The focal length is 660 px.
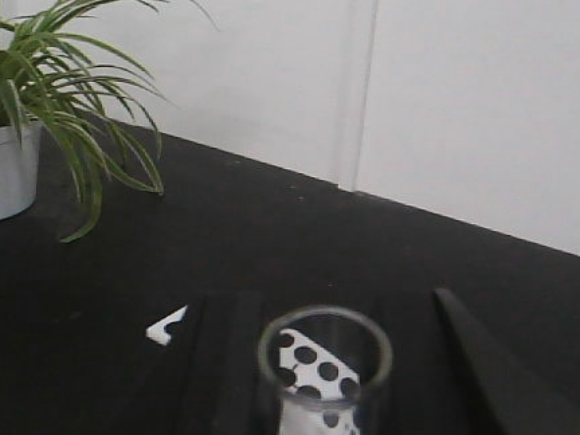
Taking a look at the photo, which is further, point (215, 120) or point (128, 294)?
point (215, 120)

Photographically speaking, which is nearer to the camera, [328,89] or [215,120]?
[328,89]

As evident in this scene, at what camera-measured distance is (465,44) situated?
87.9 cm

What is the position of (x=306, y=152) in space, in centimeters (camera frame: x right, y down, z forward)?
(2.7, -10.5, 106.8)

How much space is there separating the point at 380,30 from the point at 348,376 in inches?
34.90

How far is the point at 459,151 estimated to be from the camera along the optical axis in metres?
0.939

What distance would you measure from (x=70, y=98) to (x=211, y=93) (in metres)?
0.301

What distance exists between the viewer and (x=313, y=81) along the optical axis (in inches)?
39.95

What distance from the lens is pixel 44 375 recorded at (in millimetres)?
618

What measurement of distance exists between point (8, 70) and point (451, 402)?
800 mm

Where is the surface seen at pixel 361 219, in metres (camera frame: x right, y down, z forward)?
(0.103, 0.003, 0.950)

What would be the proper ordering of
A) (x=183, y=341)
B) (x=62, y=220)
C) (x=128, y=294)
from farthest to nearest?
(x=62, y=220)
(x=128, y=294)
(x=183, y=341)

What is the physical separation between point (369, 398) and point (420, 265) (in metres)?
0.775

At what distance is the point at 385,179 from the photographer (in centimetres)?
101.4

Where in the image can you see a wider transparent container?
(324, 431)

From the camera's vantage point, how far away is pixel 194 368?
0.095m

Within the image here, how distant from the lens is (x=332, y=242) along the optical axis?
882 mm

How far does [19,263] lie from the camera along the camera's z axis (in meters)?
0.778
